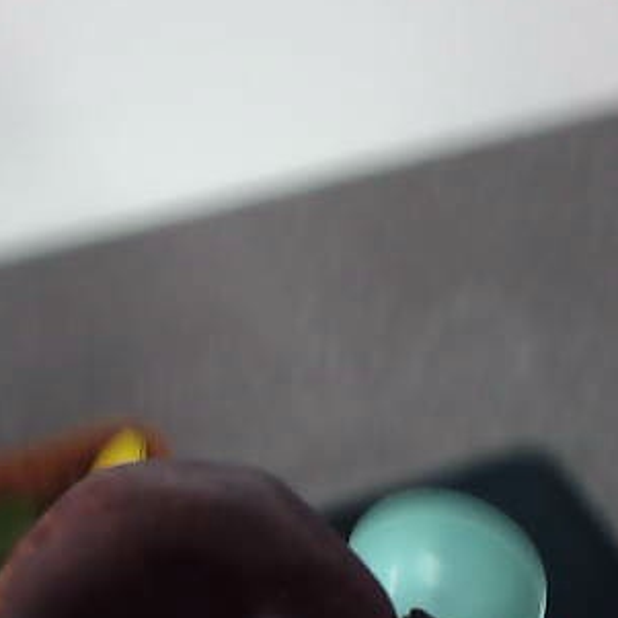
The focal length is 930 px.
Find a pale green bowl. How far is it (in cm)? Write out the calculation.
Pixel: (448, 555)
Edges: (360, 519), (545, 609)
Span in the image = √((545 − 360)² + (609 − 519)²) = 206 px
Physical span ≈ 12.5 cm
Depth = focal length × physical span ÷ span in the image = 930 × 12.5 ÷ 206 = 56.4 cm
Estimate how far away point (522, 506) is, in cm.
67.0
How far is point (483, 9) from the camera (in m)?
0.836
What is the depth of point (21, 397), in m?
0.733
